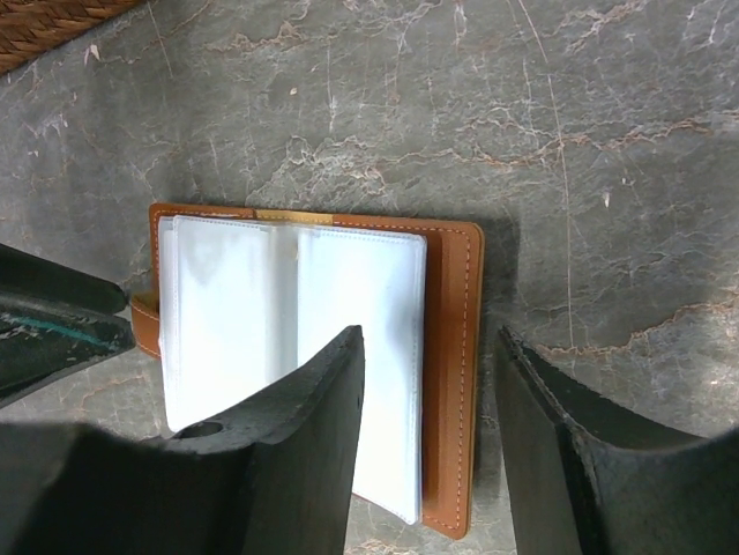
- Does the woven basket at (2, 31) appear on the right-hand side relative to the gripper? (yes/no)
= No.
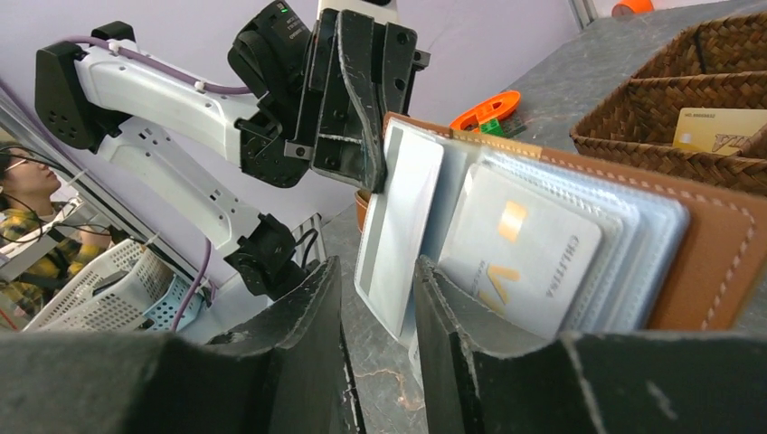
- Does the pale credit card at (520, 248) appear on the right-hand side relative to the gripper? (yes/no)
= Yes.
